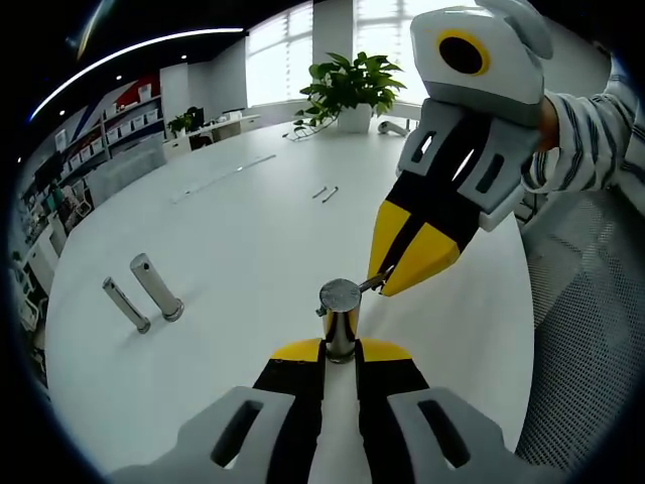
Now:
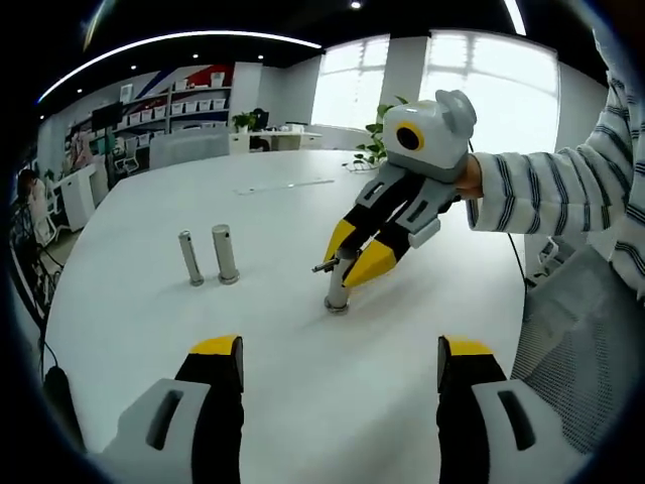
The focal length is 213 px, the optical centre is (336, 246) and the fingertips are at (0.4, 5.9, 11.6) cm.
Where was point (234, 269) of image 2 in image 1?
[175, 300]
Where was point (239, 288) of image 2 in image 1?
[186, 322]
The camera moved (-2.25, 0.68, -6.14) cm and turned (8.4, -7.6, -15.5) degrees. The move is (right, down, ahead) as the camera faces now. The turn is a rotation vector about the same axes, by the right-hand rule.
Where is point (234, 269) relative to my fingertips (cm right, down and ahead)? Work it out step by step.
Same point in image 1: (175, 300)
Lens distortion: too large to triangulate
Depth by eye ≈ 21.9 cm
Right of the camera ≈ -11.5 cm
Down from the camera ≈ 2.7 cm
From the fingertips = (right, down, depth) - fingertips = (-11.5, 2.7, 21.9) - (0.4, 5.9, 11.6) = (-11.9, -3.2, 10.3) cm
Between the fingers? no
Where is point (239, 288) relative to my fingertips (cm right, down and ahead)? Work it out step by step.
Same point in image 1: (186, 322)
Lens distortion: too large to triangulate
Depth by eye ≈ 21.4 cm
Right of the camera ≈ -10.7 cm
Down from the camera ≈ 4.7 cm
From the fingertips = (right, down, depth) - fingertips = (-10.7, 4.7, 21.4) - (0.4, 5.9, 11.6) = (-11.1, -1.2, 9.8) cm
Between the fingers? no
